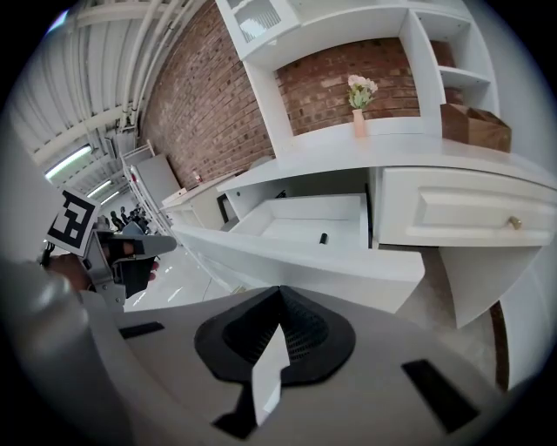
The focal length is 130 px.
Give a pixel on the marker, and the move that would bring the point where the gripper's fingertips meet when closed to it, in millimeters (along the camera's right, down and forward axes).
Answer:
[324,239], offset (114, -10, 204)

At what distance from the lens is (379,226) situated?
7.93 inches

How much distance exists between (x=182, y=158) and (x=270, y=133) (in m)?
1.700

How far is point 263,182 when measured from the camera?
0.505 meters

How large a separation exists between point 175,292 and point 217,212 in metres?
1.038

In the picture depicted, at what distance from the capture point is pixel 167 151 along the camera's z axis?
1.567 metres

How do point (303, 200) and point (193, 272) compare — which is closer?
point (303, 200)

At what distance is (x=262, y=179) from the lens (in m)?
0.265

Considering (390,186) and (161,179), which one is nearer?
(390,186)

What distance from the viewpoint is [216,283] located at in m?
1.047

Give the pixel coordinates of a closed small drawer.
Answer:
(461,214)

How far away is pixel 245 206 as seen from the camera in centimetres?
44.0

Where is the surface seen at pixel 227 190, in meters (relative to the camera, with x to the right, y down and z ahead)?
(-0.159, -0.094, 0.375)

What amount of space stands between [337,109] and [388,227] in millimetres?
744

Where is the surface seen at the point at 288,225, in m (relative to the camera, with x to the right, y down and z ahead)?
(0.028, 0.013, 0.449)

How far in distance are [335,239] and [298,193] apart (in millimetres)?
369

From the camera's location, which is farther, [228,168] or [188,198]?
[228,168]

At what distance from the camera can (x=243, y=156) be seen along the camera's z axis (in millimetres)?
1044

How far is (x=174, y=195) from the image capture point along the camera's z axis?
51.56 inches
